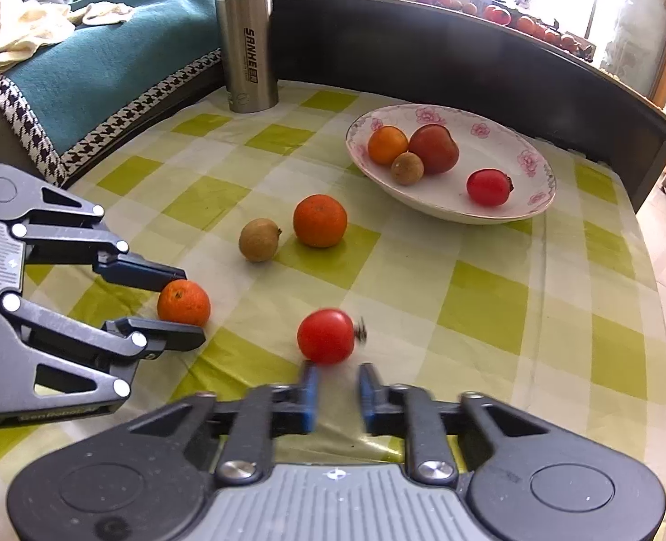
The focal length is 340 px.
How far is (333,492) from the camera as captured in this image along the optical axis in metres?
0.04

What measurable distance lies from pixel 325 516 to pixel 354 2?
1.469 feet

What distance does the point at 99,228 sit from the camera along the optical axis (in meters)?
0.15

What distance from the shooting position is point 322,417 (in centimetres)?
15.4

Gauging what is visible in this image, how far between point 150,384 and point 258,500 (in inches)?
5.95

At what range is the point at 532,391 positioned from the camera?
0.16m

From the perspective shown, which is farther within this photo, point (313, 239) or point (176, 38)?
point (176, 38)

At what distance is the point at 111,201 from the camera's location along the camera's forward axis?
0.848ft

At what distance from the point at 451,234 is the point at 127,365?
0.22 metres

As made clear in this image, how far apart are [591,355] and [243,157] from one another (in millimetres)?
329

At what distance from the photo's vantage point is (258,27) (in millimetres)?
294

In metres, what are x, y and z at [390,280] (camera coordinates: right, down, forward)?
(0.036, 0.006, 0.210)

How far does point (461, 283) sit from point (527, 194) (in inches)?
4.54

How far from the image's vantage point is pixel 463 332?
184 millimetres

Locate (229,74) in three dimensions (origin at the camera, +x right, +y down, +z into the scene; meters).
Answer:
(-0.121, -0.233, 0.337)

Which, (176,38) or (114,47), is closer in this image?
(114,47)

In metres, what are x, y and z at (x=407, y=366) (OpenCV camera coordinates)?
(0.040, 0.051, 0.172)

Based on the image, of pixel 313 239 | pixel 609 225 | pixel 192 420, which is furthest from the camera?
pixel 609 225

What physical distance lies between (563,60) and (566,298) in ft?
0.91

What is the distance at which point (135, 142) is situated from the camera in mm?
332

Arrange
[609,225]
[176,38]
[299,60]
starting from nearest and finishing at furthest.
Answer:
[609,225] → [176,38] → [299,60]

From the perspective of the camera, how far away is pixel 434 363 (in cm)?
17.2

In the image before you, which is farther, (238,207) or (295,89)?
(295,89)
